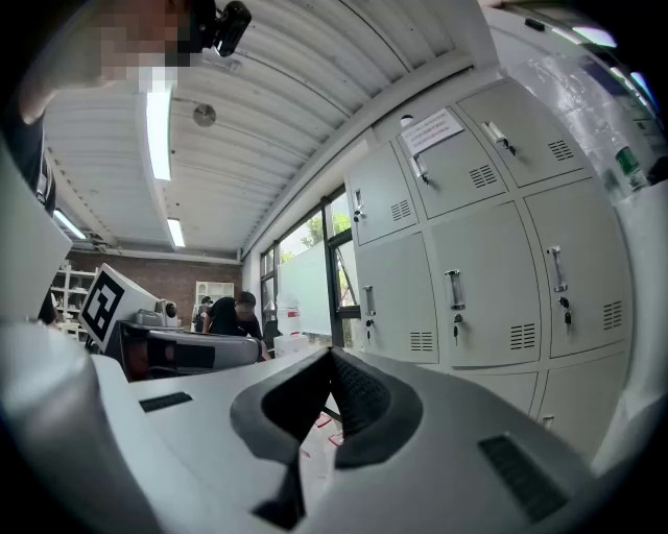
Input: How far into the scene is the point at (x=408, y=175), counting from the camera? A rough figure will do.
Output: It's roughly 50 centimetres from the lens.
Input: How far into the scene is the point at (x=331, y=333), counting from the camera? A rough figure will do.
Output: It's roughly 169 centimetres from the lens.
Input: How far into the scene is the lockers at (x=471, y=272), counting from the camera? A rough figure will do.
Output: It's roughly 35 centimetres from the lens.
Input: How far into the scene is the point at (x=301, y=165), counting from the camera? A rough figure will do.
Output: It's roughly 183 centimetres from the lens.
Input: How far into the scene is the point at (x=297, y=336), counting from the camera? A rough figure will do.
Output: It's roughly 154 centimetres from the lens.
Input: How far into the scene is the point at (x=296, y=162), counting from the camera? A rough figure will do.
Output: It's roughly 177 centimetres from the lens.
